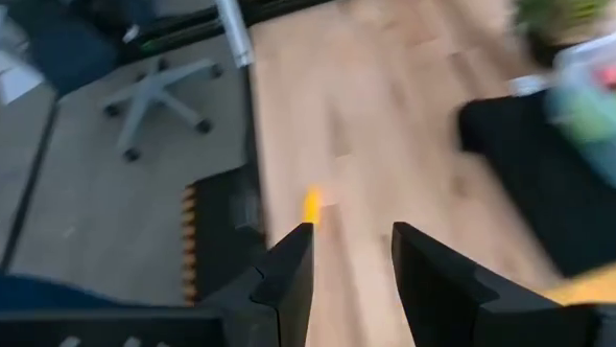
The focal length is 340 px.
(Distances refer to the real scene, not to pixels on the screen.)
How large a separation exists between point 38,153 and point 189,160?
99.5cm

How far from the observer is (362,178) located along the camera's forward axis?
44.9 centimetres

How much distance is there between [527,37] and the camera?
1.462 feet

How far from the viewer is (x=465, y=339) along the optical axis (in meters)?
0.060

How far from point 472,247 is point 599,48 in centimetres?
26.4

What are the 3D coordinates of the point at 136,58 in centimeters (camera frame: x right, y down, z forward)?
(-34.6, -23.3, 70.1)

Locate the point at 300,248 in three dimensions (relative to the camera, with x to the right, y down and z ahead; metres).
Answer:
(-0.002, 0.019, 0.084)

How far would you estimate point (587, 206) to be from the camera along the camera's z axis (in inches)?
13.87

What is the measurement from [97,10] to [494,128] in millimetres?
673

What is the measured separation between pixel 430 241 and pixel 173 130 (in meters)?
1.865

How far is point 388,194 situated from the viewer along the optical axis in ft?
1.405

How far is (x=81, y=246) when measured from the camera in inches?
61.68

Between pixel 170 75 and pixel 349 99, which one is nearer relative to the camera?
pixel 349 99

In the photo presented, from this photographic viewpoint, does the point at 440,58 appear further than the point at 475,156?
Yes

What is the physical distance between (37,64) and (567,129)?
1665 millimetres

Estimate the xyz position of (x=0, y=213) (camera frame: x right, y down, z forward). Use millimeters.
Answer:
(-1573, 207, 1800)

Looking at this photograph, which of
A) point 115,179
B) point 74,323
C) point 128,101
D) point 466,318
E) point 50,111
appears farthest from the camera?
point 50,111

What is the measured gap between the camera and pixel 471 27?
53.5 cm

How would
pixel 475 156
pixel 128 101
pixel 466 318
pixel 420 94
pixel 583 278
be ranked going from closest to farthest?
1. pixel 466 318
2. pixel 583 278
3. pixel 475 156
4. pixel 420 94
5. pixel 128 101

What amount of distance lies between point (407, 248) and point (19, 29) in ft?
5.830

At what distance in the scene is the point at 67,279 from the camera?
4.916 ft

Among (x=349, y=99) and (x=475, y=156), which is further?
(x=349, y=99)

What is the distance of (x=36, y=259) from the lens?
62.87 inches
